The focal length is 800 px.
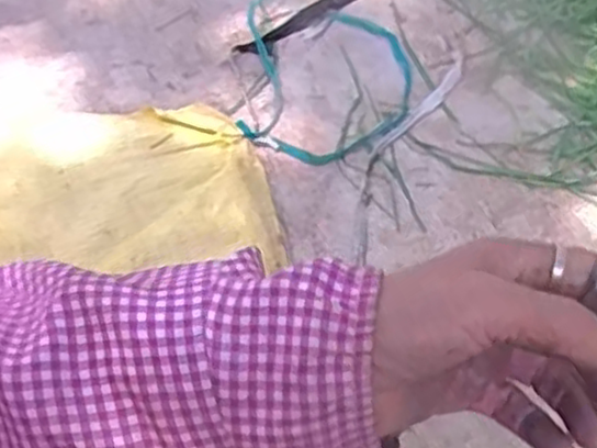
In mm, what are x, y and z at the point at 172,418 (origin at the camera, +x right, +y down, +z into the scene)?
(-44, 68, 280)

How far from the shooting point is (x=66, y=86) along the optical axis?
1.197 metres

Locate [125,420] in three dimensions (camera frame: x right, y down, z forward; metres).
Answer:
(-0.061, 0.069, 0.285)

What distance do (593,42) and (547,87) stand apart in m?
0.091

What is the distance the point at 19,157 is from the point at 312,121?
39.0cm

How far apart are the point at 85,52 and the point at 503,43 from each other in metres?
0.651

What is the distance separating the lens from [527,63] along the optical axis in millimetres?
1200

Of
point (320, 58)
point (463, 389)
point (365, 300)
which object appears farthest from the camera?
point (320, 58)

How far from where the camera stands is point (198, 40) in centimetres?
130.3

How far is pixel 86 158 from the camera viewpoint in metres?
1.074

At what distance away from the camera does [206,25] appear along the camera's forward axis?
4.371ft

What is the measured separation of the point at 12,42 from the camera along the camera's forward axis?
127.1cm

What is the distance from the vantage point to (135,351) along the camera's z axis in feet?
0.919

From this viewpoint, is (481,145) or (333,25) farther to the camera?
(333,25)

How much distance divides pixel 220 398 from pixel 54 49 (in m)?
1.109

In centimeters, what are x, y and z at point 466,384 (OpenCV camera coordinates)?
(7.0, 6.7, 32.8)

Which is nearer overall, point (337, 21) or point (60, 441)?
point (60, 441)

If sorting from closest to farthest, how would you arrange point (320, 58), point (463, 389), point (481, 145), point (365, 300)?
point (365, 300)
point (463, 389)
point (481, 145)
point (320, 58)

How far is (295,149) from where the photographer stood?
43.74 inches

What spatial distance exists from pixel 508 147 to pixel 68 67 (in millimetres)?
663

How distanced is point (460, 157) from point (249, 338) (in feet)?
2.872

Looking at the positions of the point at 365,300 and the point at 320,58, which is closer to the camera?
the point at 365,300

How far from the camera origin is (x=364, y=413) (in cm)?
26.8
